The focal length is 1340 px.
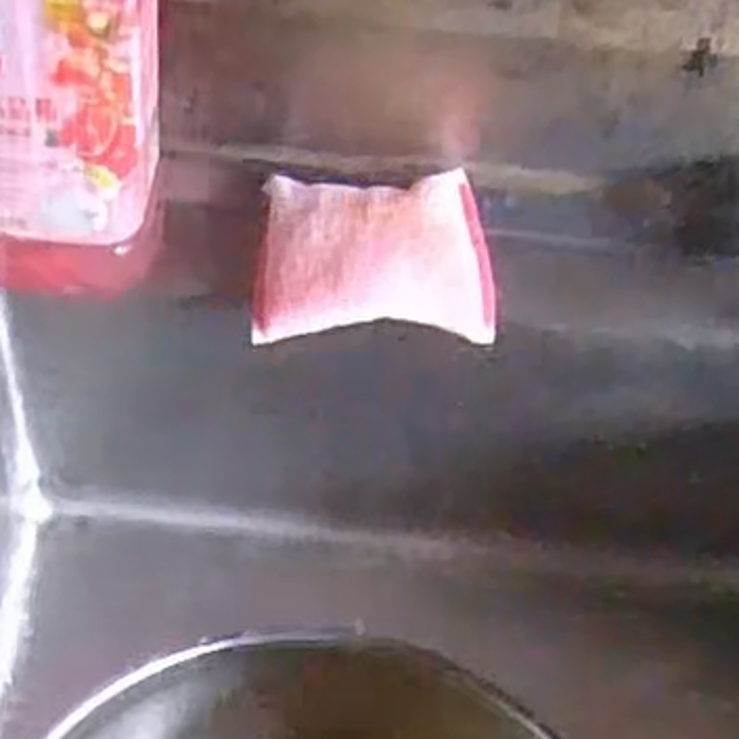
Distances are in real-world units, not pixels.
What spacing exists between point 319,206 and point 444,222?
5.9 cm

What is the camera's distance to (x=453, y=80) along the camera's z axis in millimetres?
617

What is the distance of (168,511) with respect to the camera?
30.10 inches

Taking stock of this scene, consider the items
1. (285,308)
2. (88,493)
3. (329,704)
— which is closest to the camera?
(329,704)

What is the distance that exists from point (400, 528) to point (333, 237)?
217 millimetres

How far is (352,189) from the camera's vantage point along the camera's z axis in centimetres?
63.3

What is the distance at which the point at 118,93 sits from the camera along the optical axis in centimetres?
52.0

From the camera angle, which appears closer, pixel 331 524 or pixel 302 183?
pixel 302 183

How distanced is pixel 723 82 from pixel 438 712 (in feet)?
1.265

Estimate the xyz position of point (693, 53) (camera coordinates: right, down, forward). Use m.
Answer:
(0.143, -0.140, 0.593)

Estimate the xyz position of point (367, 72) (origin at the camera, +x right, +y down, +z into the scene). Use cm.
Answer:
(-0.1, -13.8, 61.9)

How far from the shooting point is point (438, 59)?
61.0 centimetres

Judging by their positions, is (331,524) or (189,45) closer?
(189,45)

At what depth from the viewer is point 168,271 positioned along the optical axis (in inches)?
25.71

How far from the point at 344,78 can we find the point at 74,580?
13.25 inches

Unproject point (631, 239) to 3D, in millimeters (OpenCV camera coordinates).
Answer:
(125, -62, 641)

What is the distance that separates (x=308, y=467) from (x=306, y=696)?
16.83 inches

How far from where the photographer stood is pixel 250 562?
2.552 ft

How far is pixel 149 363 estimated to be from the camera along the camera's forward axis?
0.694 metres

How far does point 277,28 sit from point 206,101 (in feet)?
0.160

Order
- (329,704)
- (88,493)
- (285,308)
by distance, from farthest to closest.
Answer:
(88,493)
(285,308)
(329,704)

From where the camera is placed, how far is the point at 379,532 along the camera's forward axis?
2.496 ft

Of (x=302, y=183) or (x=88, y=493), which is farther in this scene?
(x=88, y=493)
